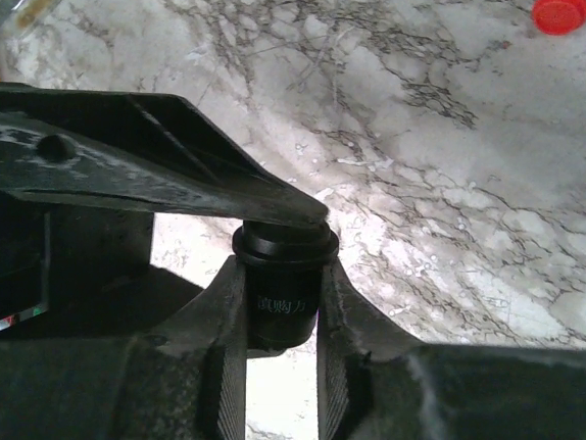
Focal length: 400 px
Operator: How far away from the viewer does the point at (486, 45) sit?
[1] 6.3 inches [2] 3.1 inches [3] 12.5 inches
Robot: [3]
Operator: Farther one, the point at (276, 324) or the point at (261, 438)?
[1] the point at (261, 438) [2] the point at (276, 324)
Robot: [1]
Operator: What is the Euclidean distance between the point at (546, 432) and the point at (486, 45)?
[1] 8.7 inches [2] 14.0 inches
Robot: [2]
